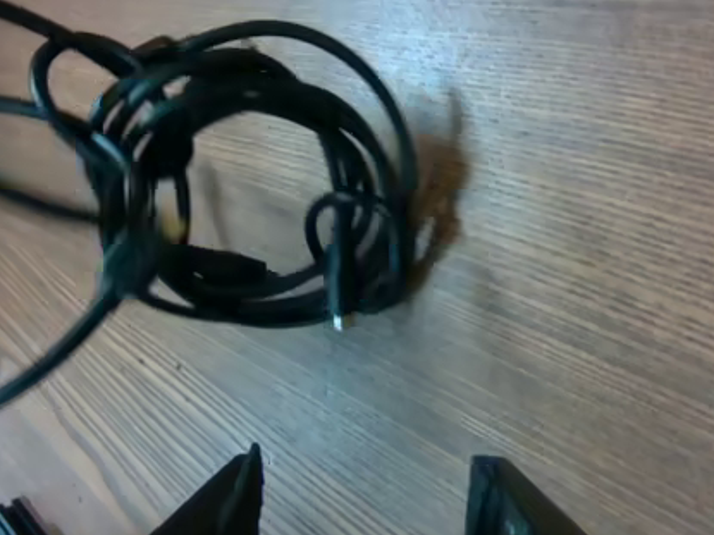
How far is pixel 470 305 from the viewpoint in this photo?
22.5 cm

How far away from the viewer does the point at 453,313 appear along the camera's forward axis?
0.229 m

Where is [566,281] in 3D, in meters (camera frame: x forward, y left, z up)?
(0.201, -0.077, -0.005)

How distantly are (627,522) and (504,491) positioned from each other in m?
0.147

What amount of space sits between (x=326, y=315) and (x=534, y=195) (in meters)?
0.103

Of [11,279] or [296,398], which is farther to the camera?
[11,279]

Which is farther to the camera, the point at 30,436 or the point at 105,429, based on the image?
the point at 30,436

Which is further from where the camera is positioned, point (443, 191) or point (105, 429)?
point (105, 429)

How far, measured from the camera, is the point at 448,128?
228 millimetres

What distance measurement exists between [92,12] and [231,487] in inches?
16.42

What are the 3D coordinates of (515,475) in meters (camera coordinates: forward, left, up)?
(0.082, -0.024, -0.031)

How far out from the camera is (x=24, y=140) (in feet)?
1.533

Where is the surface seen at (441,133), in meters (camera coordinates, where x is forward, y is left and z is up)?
(0.230, -0.035, 0.055)

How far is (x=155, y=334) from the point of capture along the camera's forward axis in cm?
36.3

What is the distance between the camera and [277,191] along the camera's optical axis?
0.950 ft

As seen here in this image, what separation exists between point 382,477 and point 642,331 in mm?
133

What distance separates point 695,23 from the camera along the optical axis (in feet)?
0.568

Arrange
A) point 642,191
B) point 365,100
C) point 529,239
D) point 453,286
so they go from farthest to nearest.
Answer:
point 365,100 → point 453,286 → point 529,239 → point 642,191

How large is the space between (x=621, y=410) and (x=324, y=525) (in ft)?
0.530

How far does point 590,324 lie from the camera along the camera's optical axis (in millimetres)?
196

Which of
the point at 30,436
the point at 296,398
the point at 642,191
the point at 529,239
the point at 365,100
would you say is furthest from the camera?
the point at 30,436

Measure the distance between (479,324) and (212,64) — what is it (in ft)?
0.451

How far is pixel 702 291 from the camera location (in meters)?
0.174
